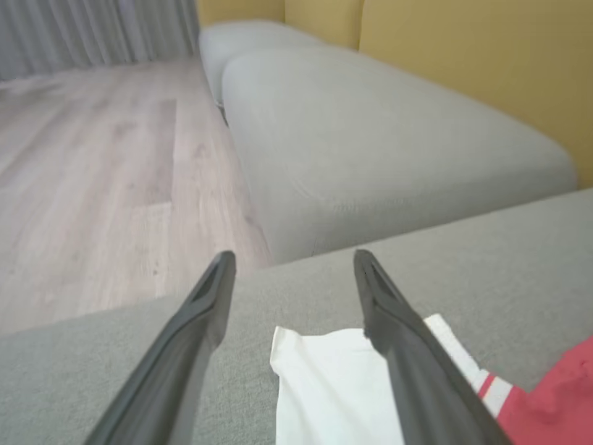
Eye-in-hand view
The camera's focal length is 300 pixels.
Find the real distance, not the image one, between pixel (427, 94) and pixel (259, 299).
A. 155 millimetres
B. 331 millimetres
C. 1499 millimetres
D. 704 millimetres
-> D. 704 millimetres
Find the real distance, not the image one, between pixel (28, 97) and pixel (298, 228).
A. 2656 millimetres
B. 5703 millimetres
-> A. 2656 millimetres
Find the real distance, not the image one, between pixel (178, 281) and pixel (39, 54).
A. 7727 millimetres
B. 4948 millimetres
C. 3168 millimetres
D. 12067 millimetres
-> C. 3168 millimetres
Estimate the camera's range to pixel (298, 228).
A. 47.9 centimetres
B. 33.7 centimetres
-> A. 47.9 centimetres
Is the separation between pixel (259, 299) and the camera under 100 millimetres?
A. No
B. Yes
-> A. No
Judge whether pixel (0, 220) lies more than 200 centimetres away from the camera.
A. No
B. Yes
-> A. No
